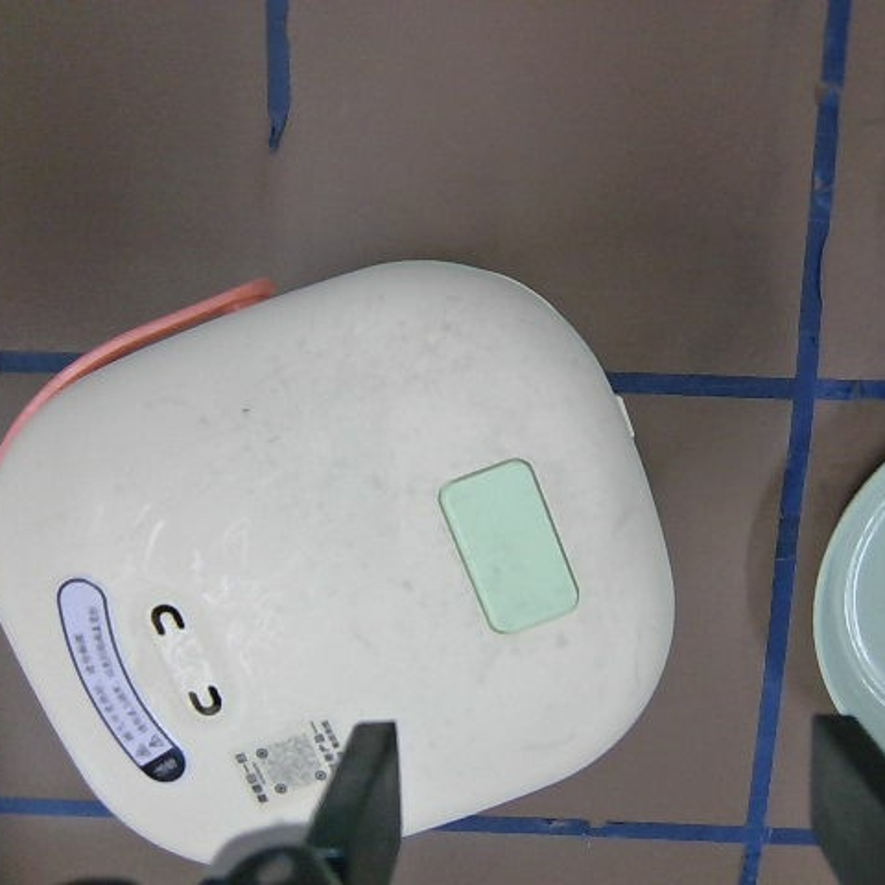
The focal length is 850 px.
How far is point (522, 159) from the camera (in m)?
0.386
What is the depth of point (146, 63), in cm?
37.8
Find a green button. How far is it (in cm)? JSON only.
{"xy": [495, 507], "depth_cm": 22.4}
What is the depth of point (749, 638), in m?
0.435
